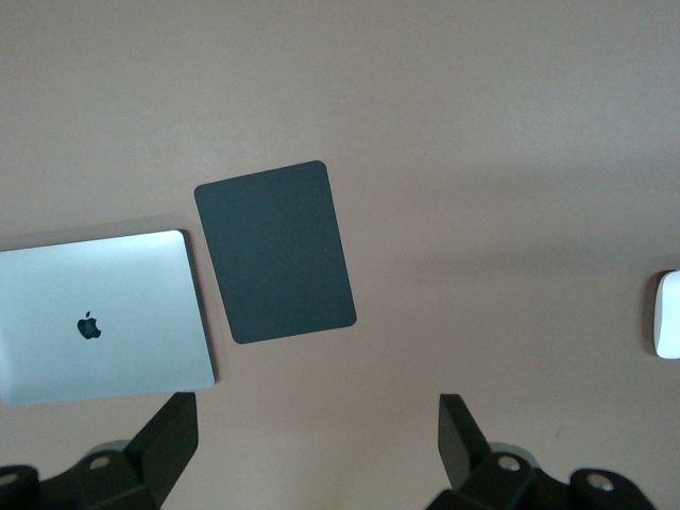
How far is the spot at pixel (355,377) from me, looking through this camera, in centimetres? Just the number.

54.1

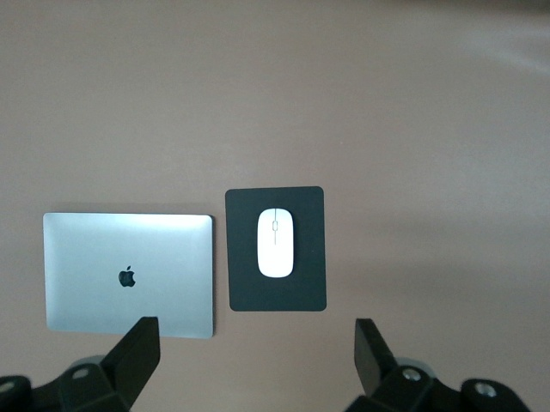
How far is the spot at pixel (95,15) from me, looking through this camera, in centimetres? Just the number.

56.5

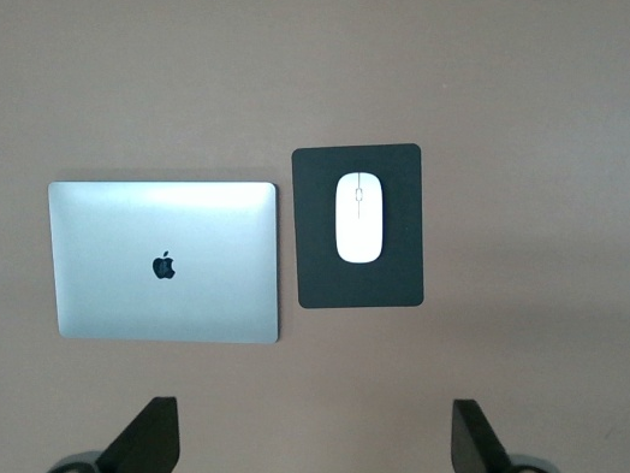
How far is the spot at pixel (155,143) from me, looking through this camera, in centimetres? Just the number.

62.2

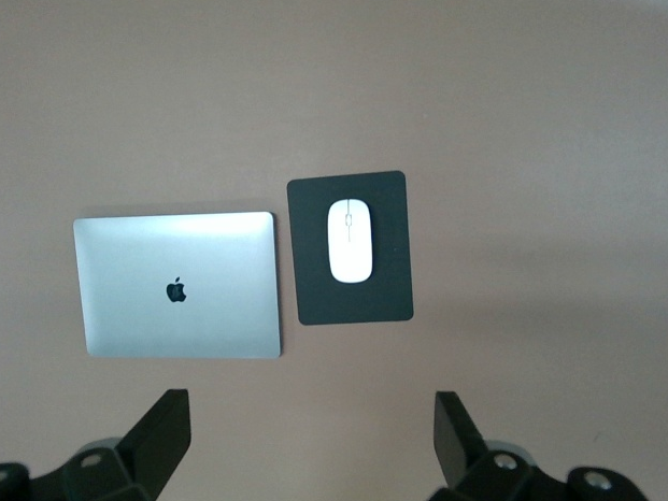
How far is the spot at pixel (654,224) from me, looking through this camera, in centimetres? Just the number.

54.0

